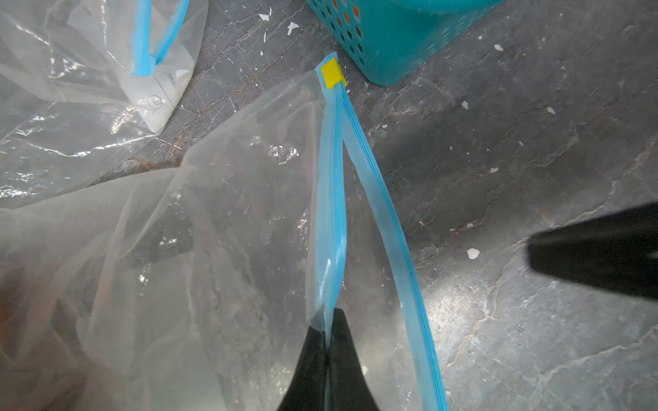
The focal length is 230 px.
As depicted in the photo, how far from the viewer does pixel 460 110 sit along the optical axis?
0.541 ft

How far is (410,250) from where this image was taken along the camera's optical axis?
0.499 feet

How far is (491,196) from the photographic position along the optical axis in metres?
0.15

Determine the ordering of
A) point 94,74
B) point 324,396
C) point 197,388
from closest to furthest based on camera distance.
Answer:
point 324,396
point 197,388
point 94,74

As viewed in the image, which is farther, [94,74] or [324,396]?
[94,74]

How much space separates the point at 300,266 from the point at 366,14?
0.14 metres

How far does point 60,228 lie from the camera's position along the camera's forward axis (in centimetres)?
15.8

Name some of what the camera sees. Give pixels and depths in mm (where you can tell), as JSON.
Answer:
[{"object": "held lip", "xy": [332, 213]}, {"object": "free lip", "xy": [386, 231], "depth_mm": 155}, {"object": "yellow slider", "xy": [332, 73]}]

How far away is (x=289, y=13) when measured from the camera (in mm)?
182

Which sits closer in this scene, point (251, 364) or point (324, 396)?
point (324, 396)

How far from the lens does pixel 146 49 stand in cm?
13.9

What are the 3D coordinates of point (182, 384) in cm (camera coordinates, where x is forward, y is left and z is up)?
(14.6, 9.3, -11.1)

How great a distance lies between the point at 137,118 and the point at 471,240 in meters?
0.25

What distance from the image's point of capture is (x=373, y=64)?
0.486 ft

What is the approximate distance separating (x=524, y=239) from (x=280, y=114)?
184 mm

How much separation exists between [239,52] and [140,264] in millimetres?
161

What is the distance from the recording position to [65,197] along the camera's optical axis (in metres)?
0.16

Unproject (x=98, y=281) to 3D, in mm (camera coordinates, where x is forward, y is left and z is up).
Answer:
(153, 153, -53)
